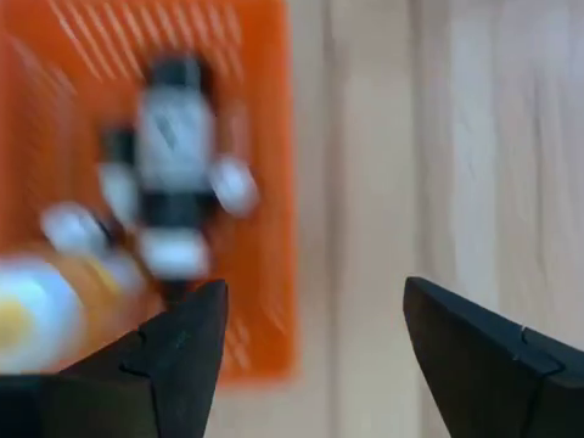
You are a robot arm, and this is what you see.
1. If a horizontal line sweeps up the photo from its bottom edge, which would it touch first, the white-tipped yellow bottle at (26, 308) or the black cap at (183, 72)?
the white-tipped yellow bottle
2. To reach the white-tipped yellow bottle at (26, 308) starting at the black cap at (183, 72), which would be the wrong way to move in the image, right or left?
right
3. Suppose the robot picks up the black cap at (183, 72), then the white-tipped yellow bottle at (26, 308). Which way does its hand move between the picks, right or left?
left
4. Treating the picture as a map oriented with south at the top, which is further south: the black cap at (183, 72) or the white-tipped yellow bottle at (26, 308)?
the black cap
